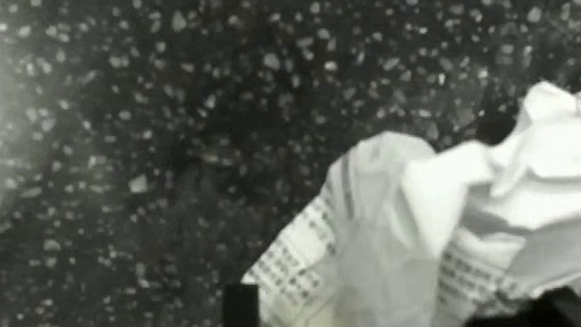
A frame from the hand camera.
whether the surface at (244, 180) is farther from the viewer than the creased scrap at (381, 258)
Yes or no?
yes
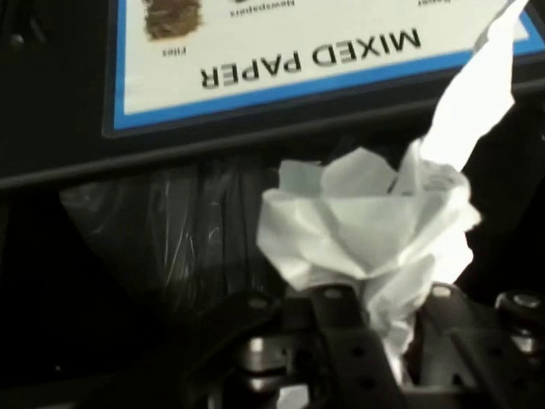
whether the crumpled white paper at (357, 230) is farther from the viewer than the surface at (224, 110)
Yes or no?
no
